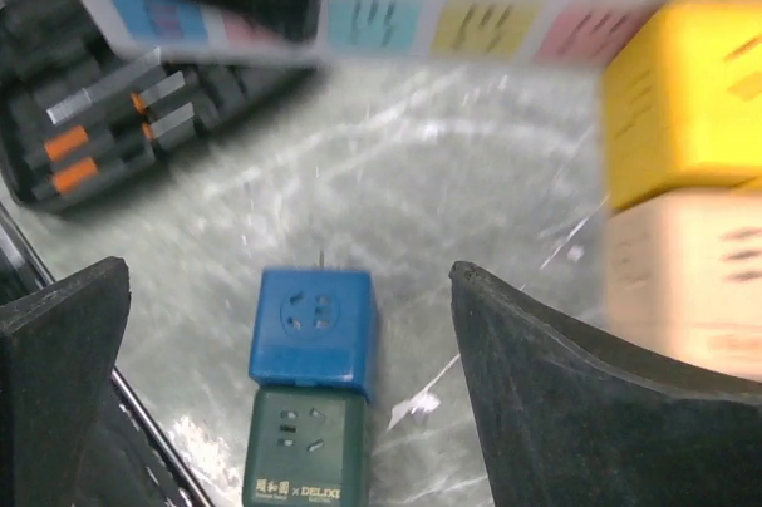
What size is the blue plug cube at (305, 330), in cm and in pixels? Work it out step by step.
Physical size ≈ 6.2 cm
Endpoints: (254, 326), (375, 336)
Size in the image = sqrt((375 - 254)^2 + (336 - 326)^2) = 121 px
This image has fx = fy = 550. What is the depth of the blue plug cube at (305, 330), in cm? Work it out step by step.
Distance from the camera = focal length * physical size / size in the image = 550 * 6.2 / 121 = 28.2 cm
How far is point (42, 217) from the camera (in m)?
0.412
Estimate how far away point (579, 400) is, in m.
0.078
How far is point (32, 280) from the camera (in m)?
0.391
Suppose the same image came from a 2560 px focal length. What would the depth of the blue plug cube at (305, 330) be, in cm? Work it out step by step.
Distance from the camera = focal length * physical size / size in the image = 2560 * 6.2 / 121 = 131.2 cm
